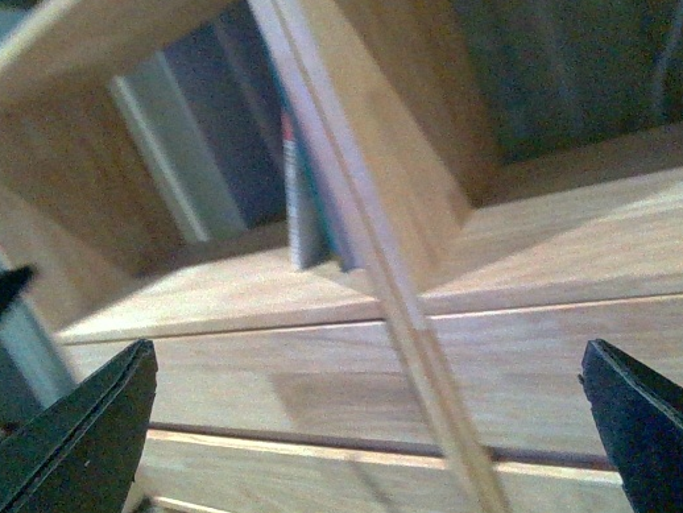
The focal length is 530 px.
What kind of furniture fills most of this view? A wooden shelving unit
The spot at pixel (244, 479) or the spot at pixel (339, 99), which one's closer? the spot at pixel (339, 99)
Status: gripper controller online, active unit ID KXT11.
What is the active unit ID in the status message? KXT11
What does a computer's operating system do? It manages the computer's hardware and lets other programs run on it.
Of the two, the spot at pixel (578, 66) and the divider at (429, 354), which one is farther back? the spot at pixel (578, 66)
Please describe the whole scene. The photo is a blurry, tilted view of a light wooden shelving unit with an upright panel between its compartments. A few thin, book-like items stand on the shelf to the left of the panel. Dark gripper parts show at the lower left and right edges.
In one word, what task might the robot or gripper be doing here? Shelving
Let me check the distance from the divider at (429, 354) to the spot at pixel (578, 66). 0.415 meters
